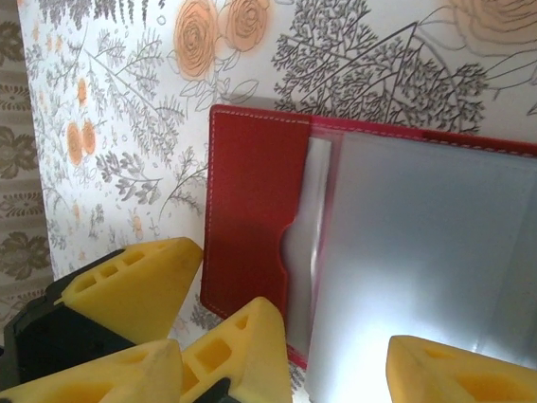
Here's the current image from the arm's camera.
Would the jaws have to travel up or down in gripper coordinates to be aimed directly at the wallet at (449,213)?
up
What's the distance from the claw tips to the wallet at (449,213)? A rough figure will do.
6 cm
